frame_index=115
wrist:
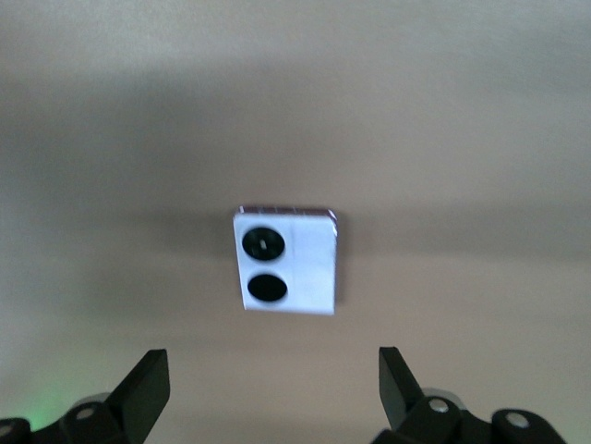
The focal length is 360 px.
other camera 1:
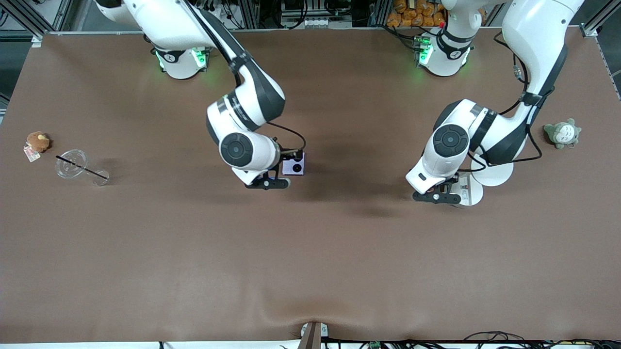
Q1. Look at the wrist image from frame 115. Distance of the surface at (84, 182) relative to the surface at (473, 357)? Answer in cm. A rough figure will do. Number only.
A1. 35

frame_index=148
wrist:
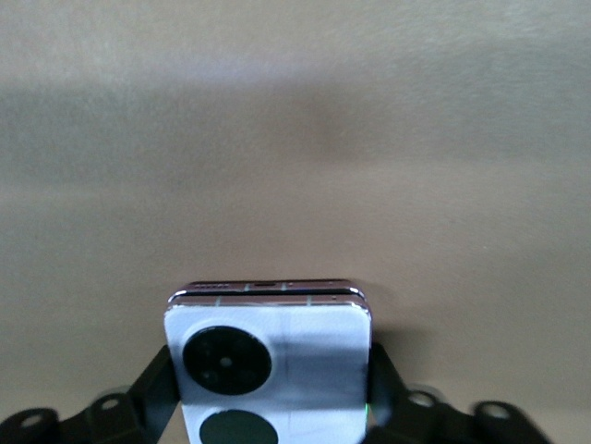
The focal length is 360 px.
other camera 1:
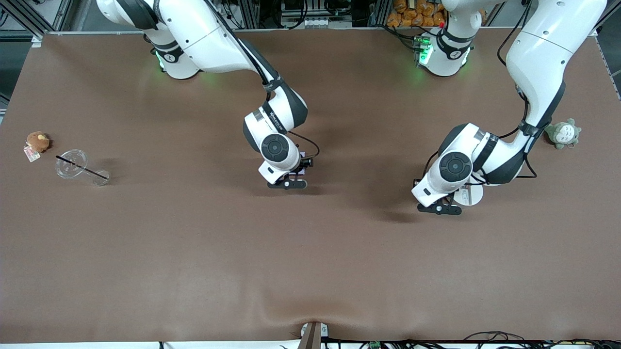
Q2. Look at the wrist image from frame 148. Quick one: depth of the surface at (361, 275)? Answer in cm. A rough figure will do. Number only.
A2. 13

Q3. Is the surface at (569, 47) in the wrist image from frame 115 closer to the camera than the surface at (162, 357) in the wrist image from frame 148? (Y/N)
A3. N

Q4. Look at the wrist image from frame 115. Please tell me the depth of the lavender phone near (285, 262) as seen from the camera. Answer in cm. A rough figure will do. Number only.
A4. 27

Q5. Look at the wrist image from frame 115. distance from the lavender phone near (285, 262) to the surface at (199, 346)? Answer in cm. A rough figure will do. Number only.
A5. 15

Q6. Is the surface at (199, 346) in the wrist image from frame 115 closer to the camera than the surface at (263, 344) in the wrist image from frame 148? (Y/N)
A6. N

